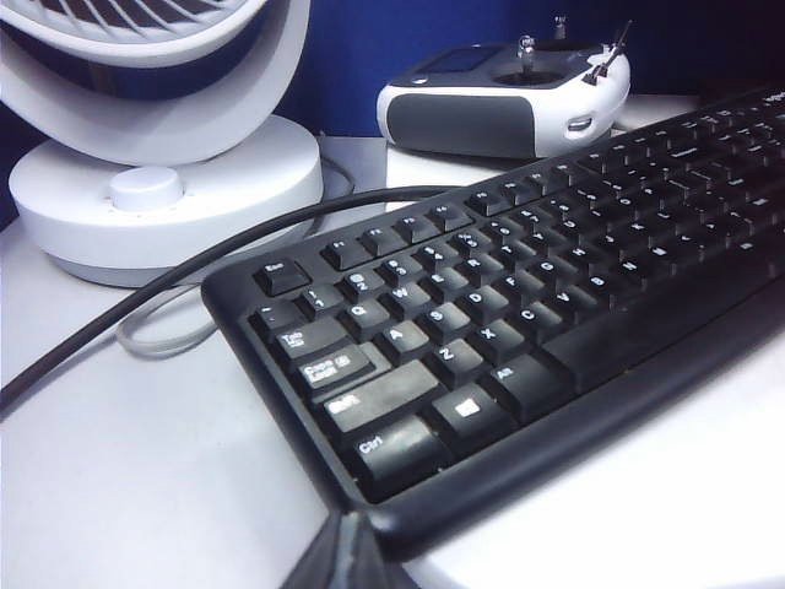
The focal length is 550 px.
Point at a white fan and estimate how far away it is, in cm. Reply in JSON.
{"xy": [161, 184], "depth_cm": 32.7}
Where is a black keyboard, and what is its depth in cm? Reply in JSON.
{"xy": [515, 296], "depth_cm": 21.7}
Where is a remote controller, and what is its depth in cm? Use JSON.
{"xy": [503, 100], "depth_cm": 33.7}
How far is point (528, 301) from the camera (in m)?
0.215
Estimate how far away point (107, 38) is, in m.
0.269
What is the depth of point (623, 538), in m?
0.162
